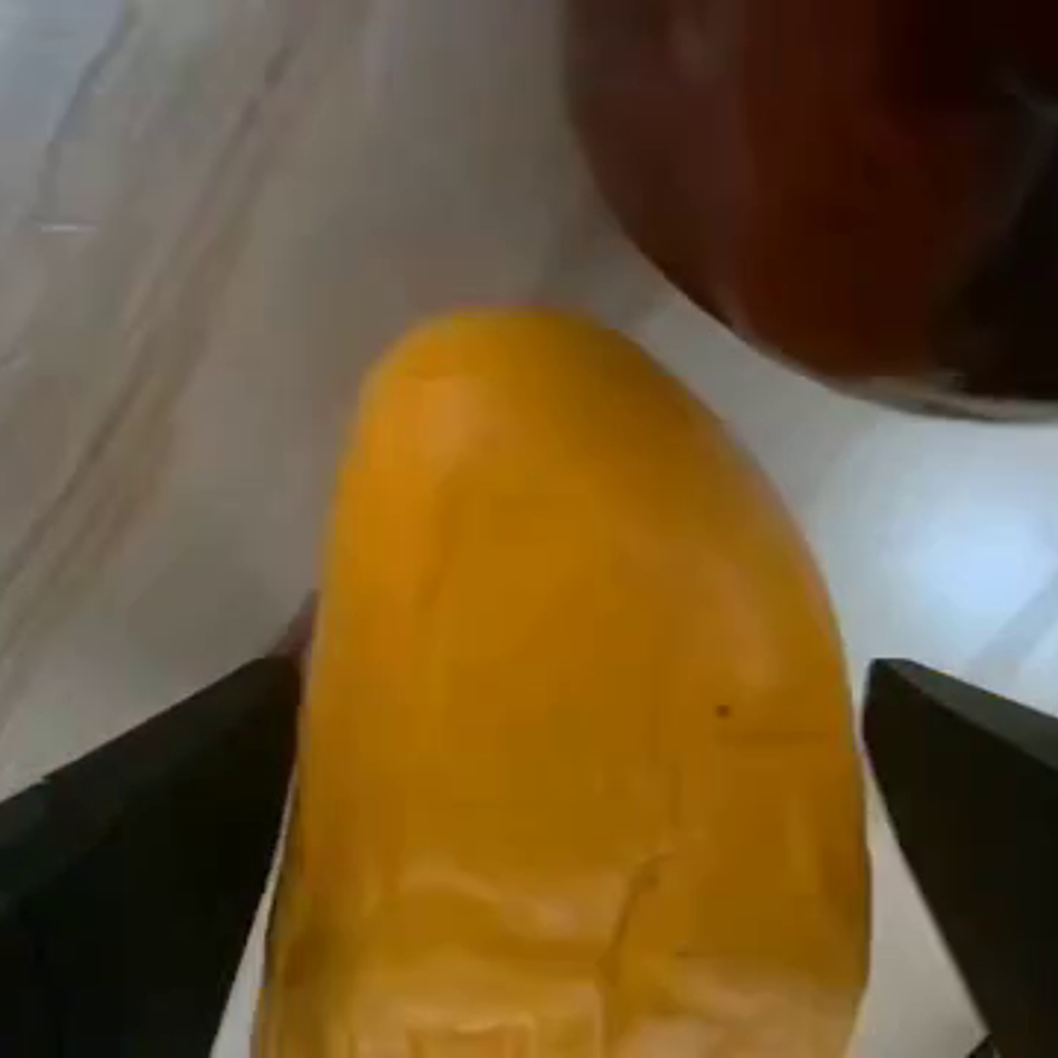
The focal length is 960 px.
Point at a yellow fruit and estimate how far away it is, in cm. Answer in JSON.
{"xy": [574, 883], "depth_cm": 8.0}
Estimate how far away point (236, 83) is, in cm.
8.4
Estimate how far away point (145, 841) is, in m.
0.071
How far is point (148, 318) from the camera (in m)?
0.091
